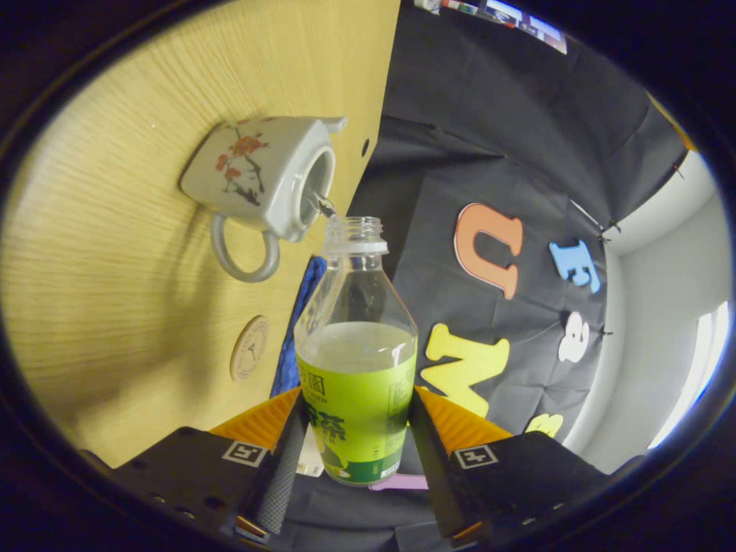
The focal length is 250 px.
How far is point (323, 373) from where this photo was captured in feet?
0.328

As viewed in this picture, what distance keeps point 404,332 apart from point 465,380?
0.718 m

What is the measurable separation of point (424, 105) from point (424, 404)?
1.052 metres

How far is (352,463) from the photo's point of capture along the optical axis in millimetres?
106

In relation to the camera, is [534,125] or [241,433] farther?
[534,125]

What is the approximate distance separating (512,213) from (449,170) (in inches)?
12.95

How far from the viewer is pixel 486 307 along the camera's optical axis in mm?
751

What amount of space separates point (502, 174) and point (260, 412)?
1217mm

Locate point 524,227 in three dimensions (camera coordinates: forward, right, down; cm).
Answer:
(86.9, 65.2, -23.1)

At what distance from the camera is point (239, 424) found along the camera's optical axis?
3.24 inches

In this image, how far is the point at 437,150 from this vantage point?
0.894 metres

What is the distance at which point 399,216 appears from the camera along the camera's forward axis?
0.768m

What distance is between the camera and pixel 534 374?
72.1 cm

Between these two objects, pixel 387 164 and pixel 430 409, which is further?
pixel 387 164

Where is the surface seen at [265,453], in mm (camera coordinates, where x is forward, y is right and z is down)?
(60, -36, 71)

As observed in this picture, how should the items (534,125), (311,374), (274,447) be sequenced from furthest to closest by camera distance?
(534,125) > (311,374) > (274,447)

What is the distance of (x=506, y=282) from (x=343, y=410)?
2.826 feet

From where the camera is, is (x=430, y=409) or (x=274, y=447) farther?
(x=430, y=409)

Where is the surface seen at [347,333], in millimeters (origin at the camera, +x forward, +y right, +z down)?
(104, -9, 28)

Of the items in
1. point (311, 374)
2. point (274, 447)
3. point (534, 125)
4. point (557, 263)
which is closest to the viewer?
point (274, 447)

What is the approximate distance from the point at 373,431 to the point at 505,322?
0.808m

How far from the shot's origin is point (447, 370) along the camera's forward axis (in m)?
0.671

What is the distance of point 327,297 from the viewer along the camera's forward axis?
4.46 inches
